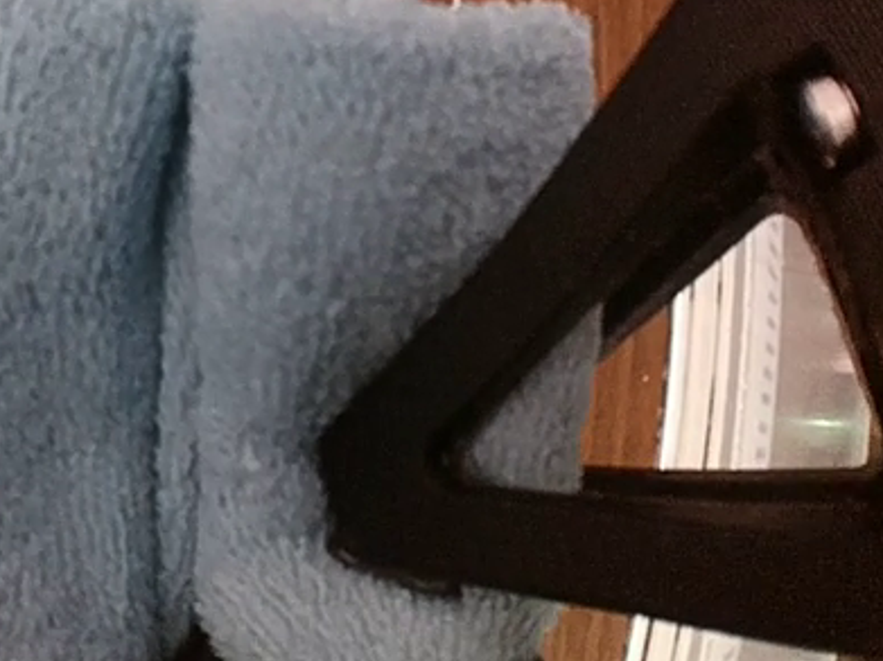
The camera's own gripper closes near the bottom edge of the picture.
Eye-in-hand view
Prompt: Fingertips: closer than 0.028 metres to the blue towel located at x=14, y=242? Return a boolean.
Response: False

